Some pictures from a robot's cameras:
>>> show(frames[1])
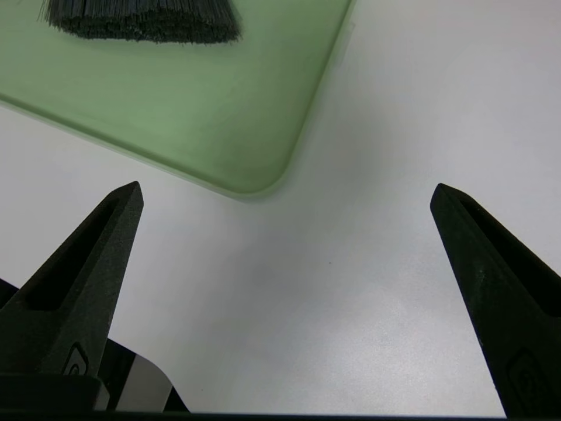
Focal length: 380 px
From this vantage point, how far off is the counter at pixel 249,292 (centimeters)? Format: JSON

{"value_cm": 27.3}

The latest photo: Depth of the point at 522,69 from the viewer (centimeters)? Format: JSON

{"value_cm": 25.2}

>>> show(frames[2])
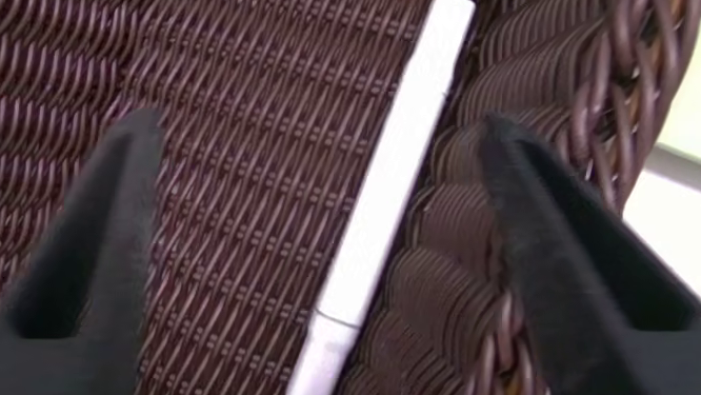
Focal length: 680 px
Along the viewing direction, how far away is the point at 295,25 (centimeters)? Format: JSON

{"value_cm": 25.3}

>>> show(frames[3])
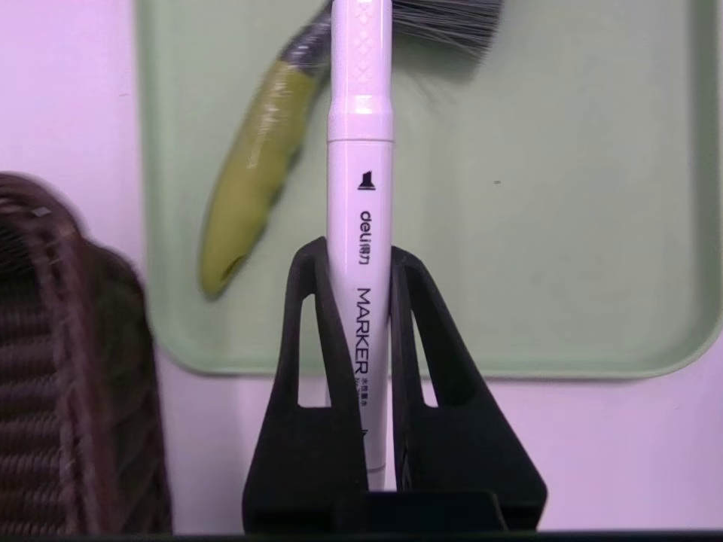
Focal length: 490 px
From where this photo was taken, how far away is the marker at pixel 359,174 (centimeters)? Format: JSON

{"value_cm": 11.9}

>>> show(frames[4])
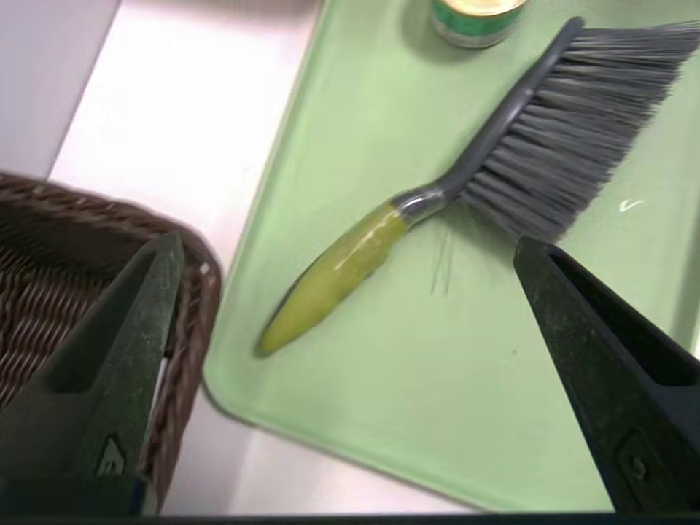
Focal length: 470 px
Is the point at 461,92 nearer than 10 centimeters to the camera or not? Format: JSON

{"value": false}

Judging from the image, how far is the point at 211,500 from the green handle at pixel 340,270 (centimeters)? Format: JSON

{"value_cm": 16.8}

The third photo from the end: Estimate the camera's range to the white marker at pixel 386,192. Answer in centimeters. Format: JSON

{"value_cm": 23.9}

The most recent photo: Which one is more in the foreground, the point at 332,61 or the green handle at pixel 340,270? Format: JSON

{"value": "green handle at pixel 340,270"}

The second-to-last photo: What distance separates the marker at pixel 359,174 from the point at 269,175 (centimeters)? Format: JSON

{"value_cm": 11.7}

